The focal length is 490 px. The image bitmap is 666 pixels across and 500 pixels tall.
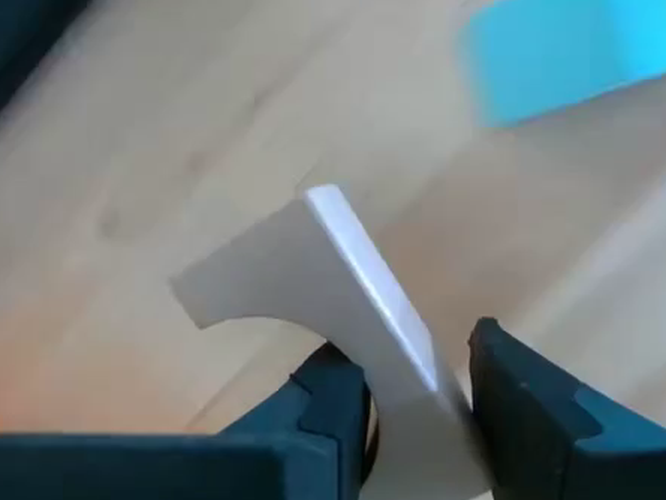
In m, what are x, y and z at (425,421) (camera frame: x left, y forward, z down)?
(-0.018, 0.092, 0.033)

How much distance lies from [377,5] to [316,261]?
84 millimetres

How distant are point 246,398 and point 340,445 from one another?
9.7cm

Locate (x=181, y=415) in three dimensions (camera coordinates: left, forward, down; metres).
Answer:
(0.047, 0.157, 0.052)

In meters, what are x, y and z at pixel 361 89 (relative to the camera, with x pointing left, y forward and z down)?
(-0.008, 0.139, -0.046)

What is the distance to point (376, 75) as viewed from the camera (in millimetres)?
138

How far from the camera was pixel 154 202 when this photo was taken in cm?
15.2

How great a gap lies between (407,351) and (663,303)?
0.090 metres

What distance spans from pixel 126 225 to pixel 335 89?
0.248 ft

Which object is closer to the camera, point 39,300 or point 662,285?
point 662,285

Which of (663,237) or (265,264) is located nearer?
(265,264)

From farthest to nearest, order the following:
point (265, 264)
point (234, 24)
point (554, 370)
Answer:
point (234, 24)
point (265, 264)
point (554, 370)

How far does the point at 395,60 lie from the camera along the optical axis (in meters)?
0.137

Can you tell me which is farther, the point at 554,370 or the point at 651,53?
the point at 651,53

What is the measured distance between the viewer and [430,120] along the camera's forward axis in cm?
13.7

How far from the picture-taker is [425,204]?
0.457 ft

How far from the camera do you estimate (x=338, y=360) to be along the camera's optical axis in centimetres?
8.2

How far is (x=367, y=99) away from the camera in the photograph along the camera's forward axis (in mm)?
139

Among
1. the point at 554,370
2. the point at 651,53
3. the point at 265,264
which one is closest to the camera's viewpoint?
the point at 554,370

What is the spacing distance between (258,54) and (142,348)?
3.77 inches

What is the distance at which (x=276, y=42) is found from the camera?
0.141 m

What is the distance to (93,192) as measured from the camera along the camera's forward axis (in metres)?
0.154

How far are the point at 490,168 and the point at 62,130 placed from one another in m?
0.128
